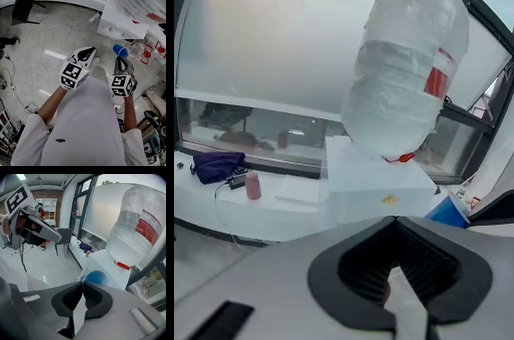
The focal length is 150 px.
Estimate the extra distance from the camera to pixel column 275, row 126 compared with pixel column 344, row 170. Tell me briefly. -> About 599 mm further away.
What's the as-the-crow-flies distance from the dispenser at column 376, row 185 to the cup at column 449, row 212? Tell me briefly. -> Close to 171 mm.
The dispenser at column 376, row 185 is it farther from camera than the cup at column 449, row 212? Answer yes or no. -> Yes
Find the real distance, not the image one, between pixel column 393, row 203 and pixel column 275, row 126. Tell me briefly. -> ~886 mm
